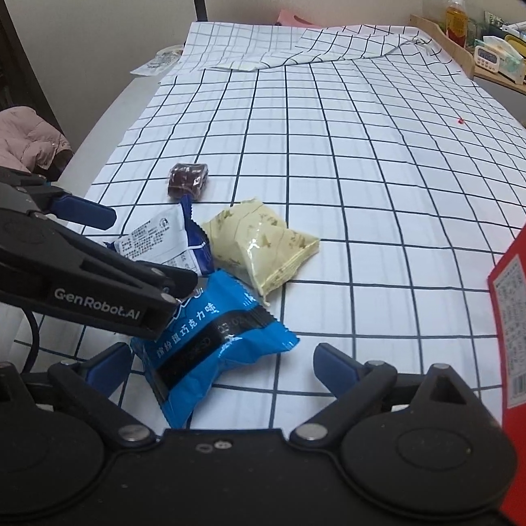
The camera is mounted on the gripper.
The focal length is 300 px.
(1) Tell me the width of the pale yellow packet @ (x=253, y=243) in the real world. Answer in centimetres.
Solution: 6.7 centimetres
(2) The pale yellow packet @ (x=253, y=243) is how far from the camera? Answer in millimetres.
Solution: 182 millimetres
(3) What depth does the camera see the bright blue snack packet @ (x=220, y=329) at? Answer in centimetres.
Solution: 15.5 centimetres
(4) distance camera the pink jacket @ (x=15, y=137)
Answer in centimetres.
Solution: 66.7 centimetres
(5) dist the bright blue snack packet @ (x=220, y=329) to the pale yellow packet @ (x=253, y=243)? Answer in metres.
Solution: 0.058 metres
